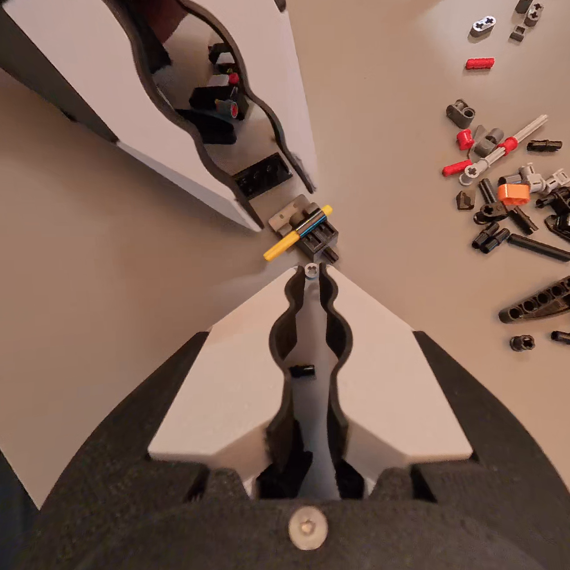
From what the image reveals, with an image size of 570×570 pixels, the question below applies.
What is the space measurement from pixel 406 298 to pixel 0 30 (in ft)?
0.564

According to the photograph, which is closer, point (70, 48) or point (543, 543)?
point (543, 543)

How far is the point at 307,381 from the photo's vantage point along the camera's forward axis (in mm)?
151

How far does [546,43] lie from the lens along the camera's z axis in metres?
0.195

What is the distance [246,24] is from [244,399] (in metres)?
0.119

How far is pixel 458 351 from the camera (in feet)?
0.490

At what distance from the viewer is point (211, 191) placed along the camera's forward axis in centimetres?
14.0

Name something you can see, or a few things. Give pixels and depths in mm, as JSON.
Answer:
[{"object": "assembly", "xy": [304, 232], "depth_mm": 157}]

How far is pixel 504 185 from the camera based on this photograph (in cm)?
16.4

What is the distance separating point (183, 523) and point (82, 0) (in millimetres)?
139

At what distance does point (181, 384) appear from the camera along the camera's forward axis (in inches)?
3.09

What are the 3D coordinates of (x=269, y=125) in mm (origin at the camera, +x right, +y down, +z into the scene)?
(-8, -90, 193)

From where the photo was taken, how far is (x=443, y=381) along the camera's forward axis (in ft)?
0.247

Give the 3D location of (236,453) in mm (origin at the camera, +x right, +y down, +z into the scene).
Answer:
(-9, 33, 64)

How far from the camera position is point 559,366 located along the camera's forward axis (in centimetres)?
14.3

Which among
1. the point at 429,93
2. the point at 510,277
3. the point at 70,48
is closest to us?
the point at 70,48

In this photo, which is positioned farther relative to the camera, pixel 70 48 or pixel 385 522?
pixel 70 48

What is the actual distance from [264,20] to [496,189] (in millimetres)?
138
